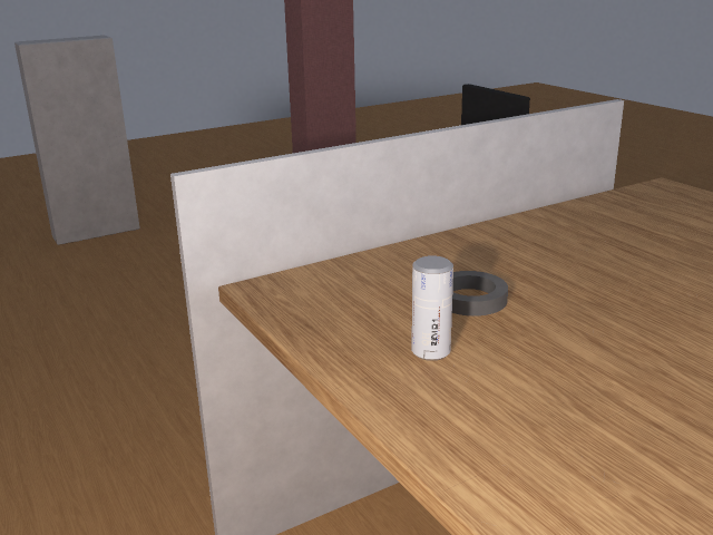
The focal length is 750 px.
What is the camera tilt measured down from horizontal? 23 degrees
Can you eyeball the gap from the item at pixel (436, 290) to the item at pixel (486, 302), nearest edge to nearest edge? 9.6 cm
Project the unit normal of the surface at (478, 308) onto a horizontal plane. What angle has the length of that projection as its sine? 90 degrees
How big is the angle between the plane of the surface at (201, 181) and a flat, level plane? 90 degrees
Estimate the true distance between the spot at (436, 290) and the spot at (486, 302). 18.3 cm
